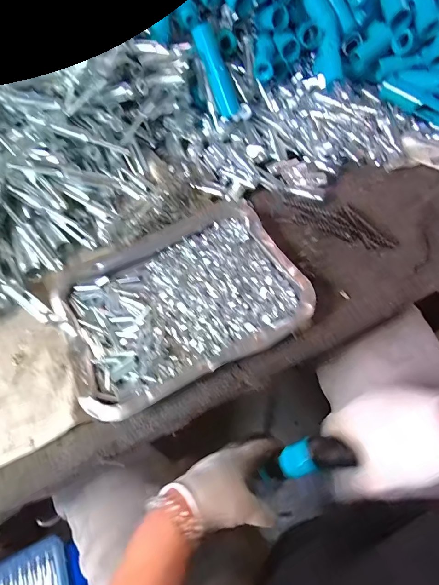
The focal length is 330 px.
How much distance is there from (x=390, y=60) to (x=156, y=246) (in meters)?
0.451

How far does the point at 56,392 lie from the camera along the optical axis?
0.339 meters

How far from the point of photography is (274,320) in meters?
0.342

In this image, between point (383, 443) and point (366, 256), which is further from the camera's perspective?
point (366, 256)

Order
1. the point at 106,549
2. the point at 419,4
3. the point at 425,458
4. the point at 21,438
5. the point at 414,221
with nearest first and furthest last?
the point at 425,458 < the point at 21,438 < the point at 106,549 < the point at 414,221 < the point at 419,4

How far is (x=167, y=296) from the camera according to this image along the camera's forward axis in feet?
1.253

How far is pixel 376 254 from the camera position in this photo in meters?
0.394

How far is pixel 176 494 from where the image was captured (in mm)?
327

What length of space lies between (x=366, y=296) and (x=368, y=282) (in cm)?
1.8

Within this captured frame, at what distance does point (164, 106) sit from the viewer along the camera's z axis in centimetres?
52.3

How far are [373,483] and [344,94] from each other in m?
0.511

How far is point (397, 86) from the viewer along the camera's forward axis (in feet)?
1.636

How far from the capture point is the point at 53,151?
0.465 m

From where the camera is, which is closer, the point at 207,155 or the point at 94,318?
the point at 94,318

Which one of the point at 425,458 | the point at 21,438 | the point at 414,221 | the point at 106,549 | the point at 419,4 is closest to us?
the point at 425,458

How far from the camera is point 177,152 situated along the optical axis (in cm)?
51.9

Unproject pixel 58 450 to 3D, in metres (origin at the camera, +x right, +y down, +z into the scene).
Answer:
(-0.149, 0.147, 0.310)

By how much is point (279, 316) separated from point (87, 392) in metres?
0.201

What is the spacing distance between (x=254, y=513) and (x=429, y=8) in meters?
0.693

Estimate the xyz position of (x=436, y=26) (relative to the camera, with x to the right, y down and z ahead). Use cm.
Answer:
(30.4, -37.3, 46.2)

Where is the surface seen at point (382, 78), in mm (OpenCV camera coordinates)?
(255, -335, 516)

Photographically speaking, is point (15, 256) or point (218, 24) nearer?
point (15, 256)

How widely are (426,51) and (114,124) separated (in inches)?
18.32
